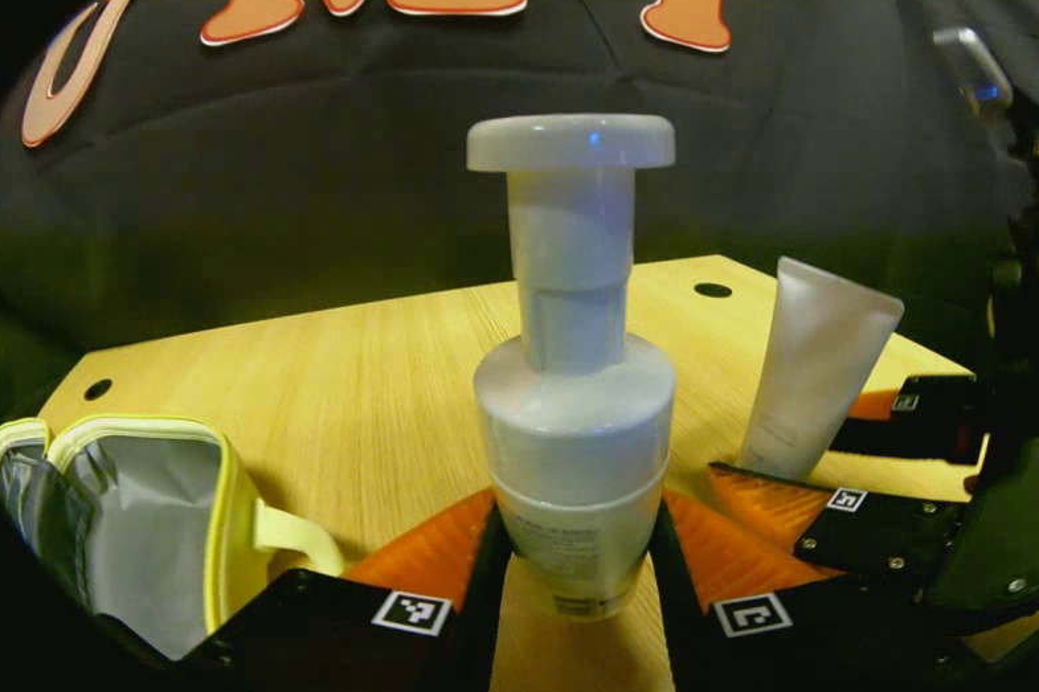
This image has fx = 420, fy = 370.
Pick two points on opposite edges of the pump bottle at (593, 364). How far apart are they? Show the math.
Actual size ≈ 4.4 cm
Edges: (478, 365), (671, 364)
Apparent size = sqrt((671 - 478)^2 + (365 - 364)^2) = 193 px
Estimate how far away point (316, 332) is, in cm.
45.8
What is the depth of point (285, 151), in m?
0.361
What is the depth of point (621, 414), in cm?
8.2
